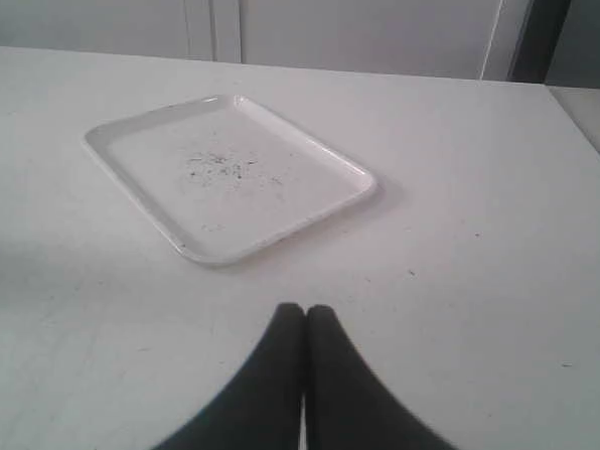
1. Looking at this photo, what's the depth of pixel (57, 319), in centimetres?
32 centimetres.
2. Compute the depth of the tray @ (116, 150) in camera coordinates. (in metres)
0.49 metres.
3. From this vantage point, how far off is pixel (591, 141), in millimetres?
554 millimetres.
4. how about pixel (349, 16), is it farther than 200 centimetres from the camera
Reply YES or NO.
NO.
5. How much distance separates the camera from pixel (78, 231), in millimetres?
395 millimetres.
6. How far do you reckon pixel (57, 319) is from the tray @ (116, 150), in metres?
0.22 metres.
